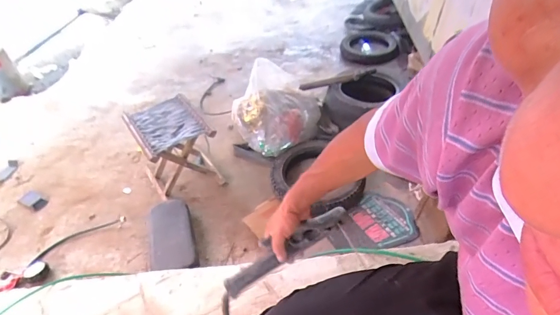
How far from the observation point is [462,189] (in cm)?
30.2

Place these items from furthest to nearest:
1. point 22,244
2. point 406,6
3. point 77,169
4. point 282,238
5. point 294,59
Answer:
point 294,59, point 406,6, point 77,169, point 22,244, point 282,238

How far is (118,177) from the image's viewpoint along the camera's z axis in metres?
1.476

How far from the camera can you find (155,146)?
1.176 meters

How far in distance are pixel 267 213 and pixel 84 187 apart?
0.809 meters

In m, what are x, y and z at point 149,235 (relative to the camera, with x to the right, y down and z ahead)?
(-0.449, 0.271, 1.171)

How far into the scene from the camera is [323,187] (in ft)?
2.046

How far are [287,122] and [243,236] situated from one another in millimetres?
463

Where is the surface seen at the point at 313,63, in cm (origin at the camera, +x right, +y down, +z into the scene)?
(20.7, -58.1, 209.1)

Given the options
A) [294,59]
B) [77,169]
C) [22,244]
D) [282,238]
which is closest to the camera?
[282,238]

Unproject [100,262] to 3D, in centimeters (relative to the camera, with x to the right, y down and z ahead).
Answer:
(-62.1, 36.2, 117.1)

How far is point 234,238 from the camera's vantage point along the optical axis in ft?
3.989

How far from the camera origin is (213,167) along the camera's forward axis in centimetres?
148.5

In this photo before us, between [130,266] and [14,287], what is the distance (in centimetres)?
35.5

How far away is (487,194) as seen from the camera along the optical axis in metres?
0.255

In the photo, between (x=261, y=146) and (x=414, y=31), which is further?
(x=414, y=31)

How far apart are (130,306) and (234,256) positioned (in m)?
0.371

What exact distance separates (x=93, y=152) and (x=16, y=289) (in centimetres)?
70.8

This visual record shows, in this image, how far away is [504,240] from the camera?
0.235m

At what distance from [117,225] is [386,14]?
220.7 cm

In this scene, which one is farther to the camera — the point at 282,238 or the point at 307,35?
the point at 307,35

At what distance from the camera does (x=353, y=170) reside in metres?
0.566

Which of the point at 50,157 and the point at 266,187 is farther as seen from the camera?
the point at 50,157
